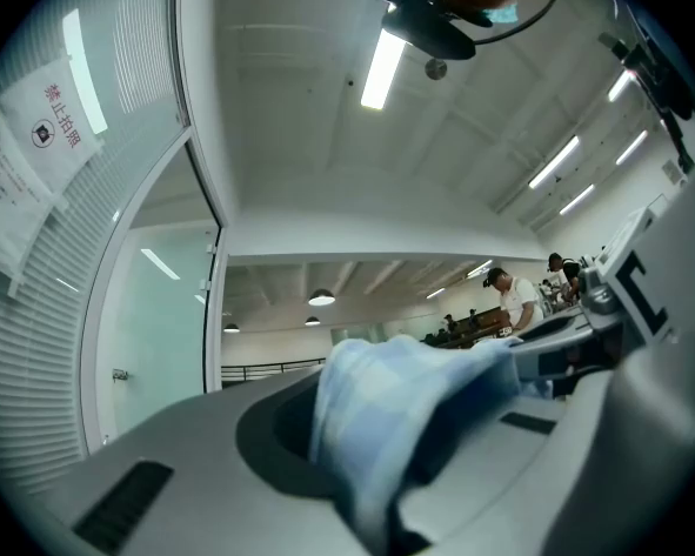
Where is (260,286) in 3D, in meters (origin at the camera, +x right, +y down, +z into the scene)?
(-2.731, 0.262, 5.218)

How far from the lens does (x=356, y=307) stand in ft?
25.615

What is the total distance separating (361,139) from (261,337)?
6924 millimetres

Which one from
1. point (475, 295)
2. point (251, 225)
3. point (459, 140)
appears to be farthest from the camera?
point (475, 295)

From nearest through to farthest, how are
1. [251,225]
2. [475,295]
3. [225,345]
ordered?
[251,225] < [225,345] < [475,295]

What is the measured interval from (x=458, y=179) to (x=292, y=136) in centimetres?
311.3

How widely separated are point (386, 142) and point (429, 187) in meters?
1.237

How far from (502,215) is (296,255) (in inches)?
203.65

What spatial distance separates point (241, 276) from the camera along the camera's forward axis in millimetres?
4686

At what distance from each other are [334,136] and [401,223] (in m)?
1.538

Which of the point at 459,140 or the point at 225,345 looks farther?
the point at 225,345

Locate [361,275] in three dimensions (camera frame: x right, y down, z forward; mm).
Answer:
(525, -87, 6565)

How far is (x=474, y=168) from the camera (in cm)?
269.6

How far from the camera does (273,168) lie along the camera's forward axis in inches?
85.58

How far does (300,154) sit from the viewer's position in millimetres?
2128

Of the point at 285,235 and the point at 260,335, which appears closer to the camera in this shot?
the point at 285,235

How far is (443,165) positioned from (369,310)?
250.53 inches

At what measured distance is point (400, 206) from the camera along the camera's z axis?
8.122 feet

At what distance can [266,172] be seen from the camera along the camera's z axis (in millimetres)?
2119

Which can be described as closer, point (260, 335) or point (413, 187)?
point (413, 187)

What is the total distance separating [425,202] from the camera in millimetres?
2691

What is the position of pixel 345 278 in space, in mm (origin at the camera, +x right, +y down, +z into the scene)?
(-83, 0, 6259)

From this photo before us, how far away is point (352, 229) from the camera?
2.044 m
